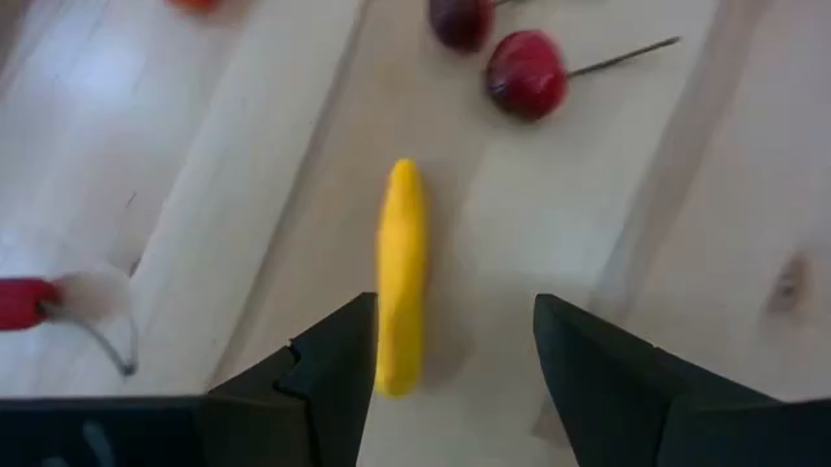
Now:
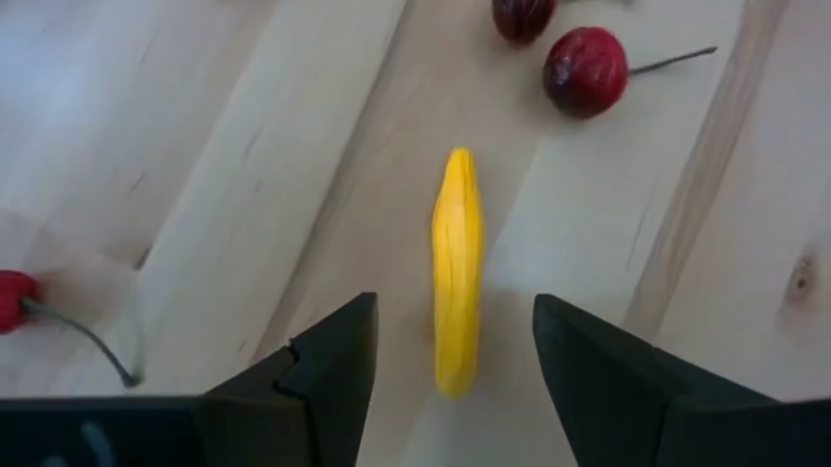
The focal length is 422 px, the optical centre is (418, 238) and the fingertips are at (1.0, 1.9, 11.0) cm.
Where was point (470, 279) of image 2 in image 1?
[413, 285]
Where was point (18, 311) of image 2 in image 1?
[35, 312]
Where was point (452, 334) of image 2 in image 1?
[394, 337]
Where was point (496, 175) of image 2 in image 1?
[445, 181]
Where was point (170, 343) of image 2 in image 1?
[157, 340]
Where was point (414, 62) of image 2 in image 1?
[367, 76]
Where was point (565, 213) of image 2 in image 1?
[516, 217]
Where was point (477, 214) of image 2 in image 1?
[420, 223]
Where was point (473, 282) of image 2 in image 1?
[415, 287]
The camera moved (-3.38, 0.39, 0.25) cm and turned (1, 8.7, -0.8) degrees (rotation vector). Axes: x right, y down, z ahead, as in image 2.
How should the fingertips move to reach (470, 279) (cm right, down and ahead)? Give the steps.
In image 1: (413, 285)
Lens distortion: small
With the camera's turn undone = (413, 285) rotated by (-1, -8.7, 0.8) degrees = (347, 293)
Parallax in x = 347 - 470 = -123 px
Pixels from centre = 347 - 418 = -71 px
Depth = (focal length × move right - pixels from centre × move ahead) / parallax = (422 × (-3.38) - (-71) × 0.25) / (-123) = (-1426.36 - (-17.75)) / (-123) = -1408.61 / (-123) = 11.5 cm
Right of the camera = (x - centre x) × depth / focal length = (470 - 418) × 11.5 / 422 = 1.4 cm
Down from the camera = (y - centre y) × depth / focal length = (279 - 238) × 11.5 / 422 = 1.1 cm
From the fingertips = (right, down, depth) - fingertips = (1.4, 1.1, 11.5) - (1.0, 1.9, 11.0) = (0.4, -0.8, 0.5) cm
Between the fingers? maybe
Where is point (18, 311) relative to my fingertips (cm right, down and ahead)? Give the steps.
In image 1: (35, 312)
Lens distortion: small
With the camera's turn undone = (35, 312) rotated by (-1, -8.7, 0.8) degrees = (-105, 326)
Parallax in x = -105 - 18 = -123 px
Pixels from centre = -105 - 418 = -523 px
Depth = (focal length × move right - pixels from centre × move ahead) / parallax = (422 × (-3.38) - (-523) × 0.25) / (-123) = (-1426.36 - (-130.75)) / (-123) = -1295.61 / (-123) = 10.5 cm
Right of the camera ≈ -10.1 cm
Down from the camera ≈ 1.9 cm
From the fingertips = (right, down, depth) - fingertips = (-10.1, 1.9, 10.5) - (1.0, 1.9, 11.0) = (-11.1, 0.0, -0.5) cm
Between the fingers? no
